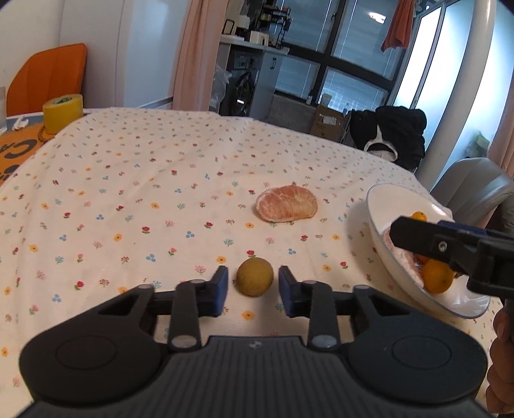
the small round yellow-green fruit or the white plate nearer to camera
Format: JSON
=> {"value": "small round yellow-green fruit"}
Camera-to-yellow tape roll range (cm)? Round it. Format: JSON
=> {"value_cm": 27}
